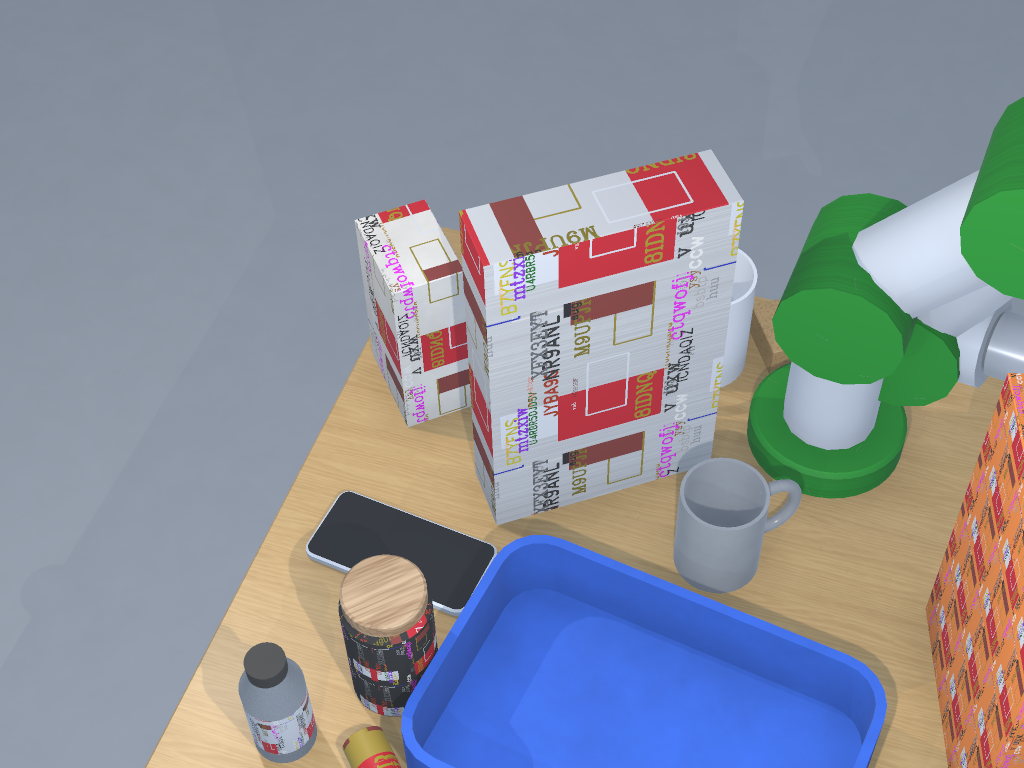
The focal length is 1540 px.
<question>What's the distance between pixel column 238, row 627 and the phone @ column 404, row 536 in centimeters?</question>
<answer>15.4 cm</answer>
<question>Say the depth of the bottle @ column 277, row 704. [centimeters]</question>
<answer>110.2 cm</answer>
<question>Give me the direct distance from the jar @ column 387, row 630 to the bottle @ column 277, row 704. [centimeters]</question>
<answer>9.8 cm</answer>
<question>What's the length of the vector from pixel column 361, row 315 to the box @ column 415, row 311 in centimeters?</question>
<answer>108.2 cm</answer>
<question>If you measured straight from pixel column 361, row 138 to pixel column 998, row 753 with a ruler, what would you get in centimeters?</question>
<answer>180.4 cm</answer>
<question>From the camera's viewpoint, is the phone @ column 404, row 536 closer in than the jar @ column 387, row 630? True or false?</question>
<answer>false</answer>
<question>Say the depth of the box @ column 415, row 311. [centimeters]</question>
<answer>126.2 cm</answer>
